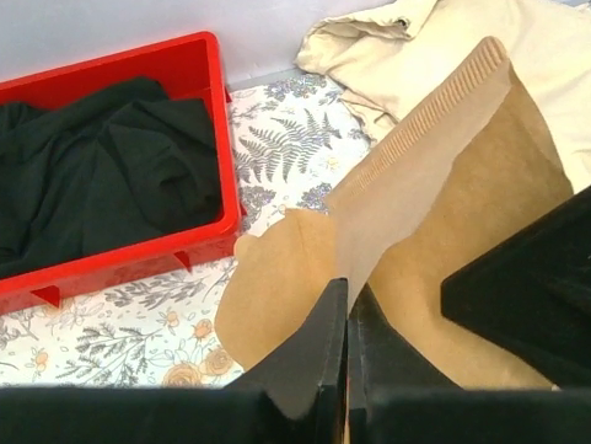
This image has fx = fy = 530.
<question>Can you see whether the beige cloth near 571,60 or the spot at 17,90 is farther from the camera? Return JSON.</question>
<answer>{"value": "spot at 17,90"}</answer>
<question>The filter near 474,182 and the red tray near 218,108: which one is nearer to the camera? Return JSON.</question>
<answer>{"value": "filter"}</answer>
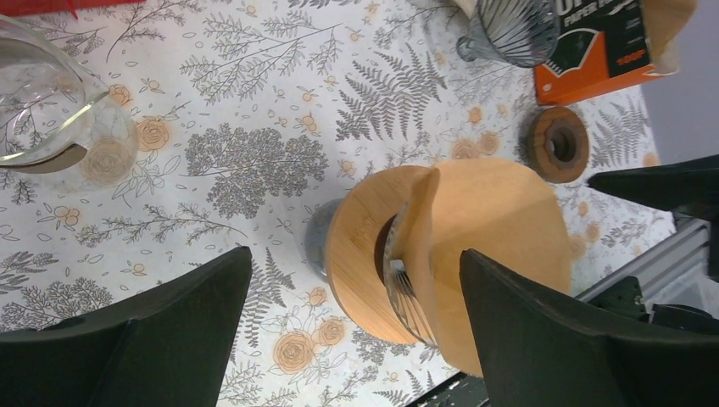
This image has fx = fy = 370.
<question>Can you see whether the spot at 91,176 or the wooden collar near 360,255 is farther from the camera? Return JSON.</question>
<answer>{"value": "spot at 91,176"}</answer>
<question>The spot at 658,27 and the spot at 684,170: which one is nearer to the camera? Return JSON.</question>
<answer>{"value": "spot at 684,170"}</answer>
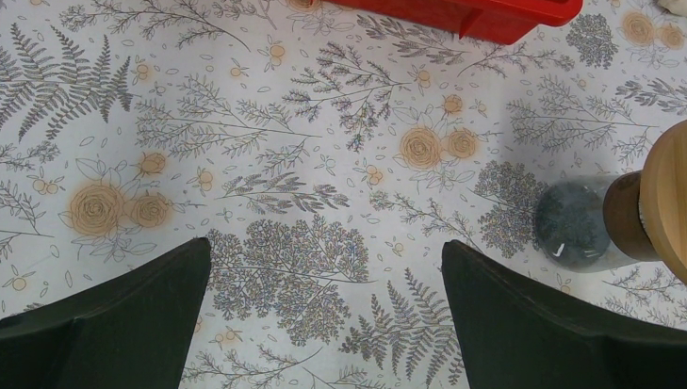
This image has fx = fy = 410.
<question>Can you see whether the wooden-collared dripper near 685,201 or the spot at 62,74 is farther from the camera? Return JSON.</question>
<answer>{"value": "spot at 62,74"}</answer>
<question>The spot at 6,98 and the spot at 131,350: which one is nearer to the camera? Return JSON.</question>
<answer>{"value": "spot at 131,350"}</answer>
